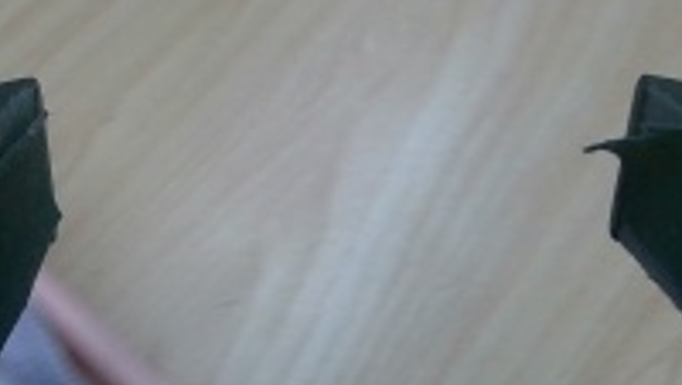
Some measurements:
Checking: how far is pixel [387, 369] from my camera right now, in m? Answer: 0.240 meters
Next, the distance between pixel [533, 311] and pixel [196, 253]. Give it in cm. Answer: 11.9 centimeters
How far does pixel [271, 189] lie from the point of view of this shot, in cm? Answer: 28.5 centimeters
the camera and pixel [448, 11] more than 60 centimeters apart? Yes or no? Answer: No
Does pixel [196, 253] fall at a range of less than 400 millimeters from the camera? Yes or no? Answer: Yes
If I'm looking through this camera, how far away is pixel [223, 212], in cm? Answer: 28.2 centimeters
